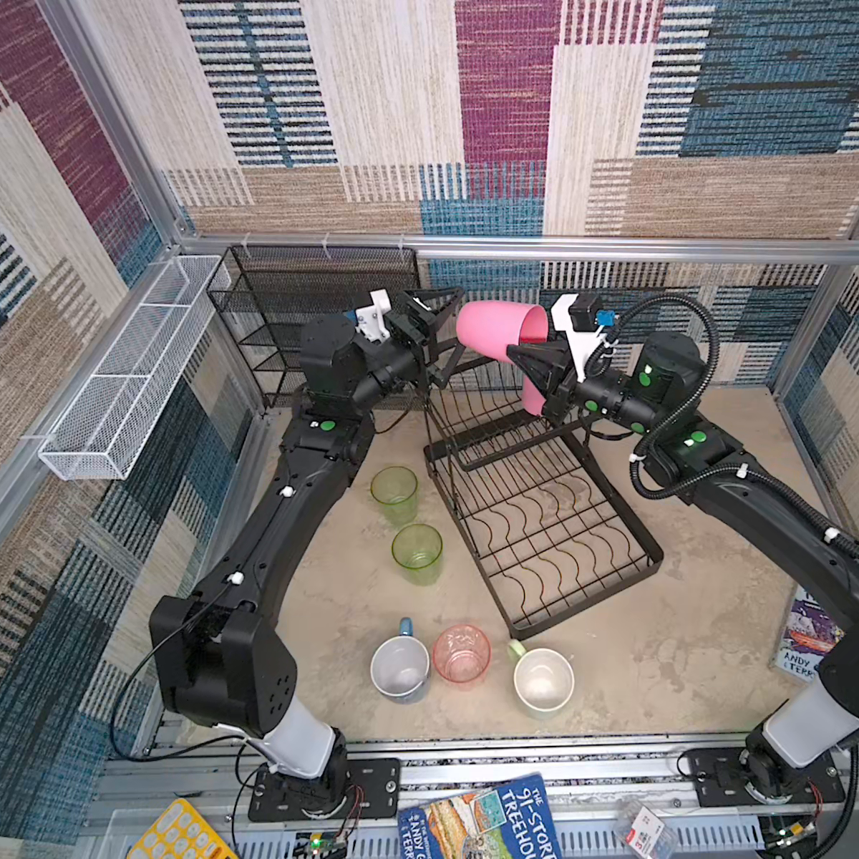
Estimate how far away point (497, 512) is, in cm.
101.5
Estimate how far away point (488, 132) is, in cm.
83.4
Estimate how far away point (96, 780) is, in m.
0.753
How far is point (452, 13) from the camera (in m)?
0.714
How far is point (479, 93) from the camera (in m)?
0.791
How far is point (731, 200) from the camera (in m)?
0.937
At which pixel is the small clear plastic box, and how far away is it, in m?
(642, 830), 0.698 m
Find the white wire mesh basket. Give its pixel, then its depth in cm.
(117, 401), 75.1 cm
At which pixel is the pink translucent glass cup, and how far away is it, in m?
(462, 652), 0.862 m
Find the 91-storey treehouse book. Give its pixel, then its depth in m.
(506, 819), 0.703 m
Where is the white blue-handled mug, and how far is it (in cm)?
(399, 664), 82.9 cm
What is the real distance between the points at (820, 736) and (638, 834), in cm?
27.4
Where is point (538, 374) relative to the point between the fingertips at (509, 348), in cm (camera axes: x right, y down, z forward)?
3.6, 3.2, -0.1
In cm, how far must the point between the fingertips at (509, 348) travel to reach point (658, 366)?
20.4
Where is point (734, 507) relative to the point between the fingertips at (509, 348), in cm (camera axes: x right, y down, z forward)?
21.9, 18.1, -13.7
